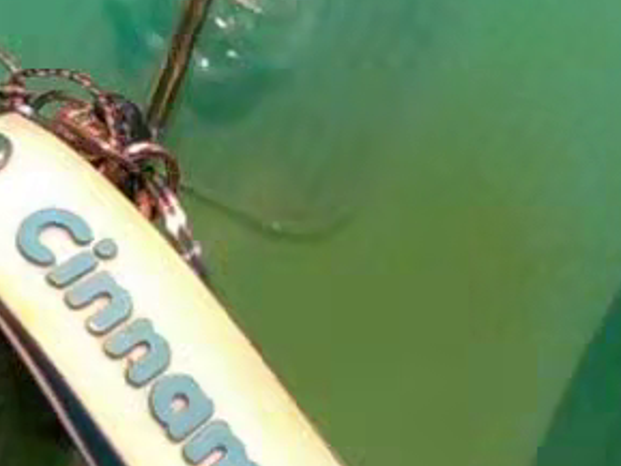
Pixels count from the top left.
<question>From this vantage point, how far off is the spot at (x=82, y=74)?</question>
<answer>around 0.106 metres</answer>
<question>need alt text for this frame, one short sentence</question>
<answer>Close-up of a pale tag with raised blue lettering and metal links against a green background.</answer>
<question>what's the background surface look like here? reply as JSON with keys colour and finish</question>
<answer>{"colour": "green", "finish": "smooth, slightly blurry"}</answer>
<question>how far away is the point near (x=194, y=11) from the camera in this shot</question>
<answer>around 0.104 metres</answer>
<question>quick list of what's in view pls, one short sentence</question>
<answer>A cream strap-like tag with raised blue letters, some metal links or chain, and a thin brownish rod.</answer>
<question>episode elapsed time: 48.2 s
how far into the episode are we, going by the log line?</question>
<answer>48.2 s</answer>
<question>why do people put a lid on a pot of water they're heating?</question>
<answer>So it boils faster</answer>
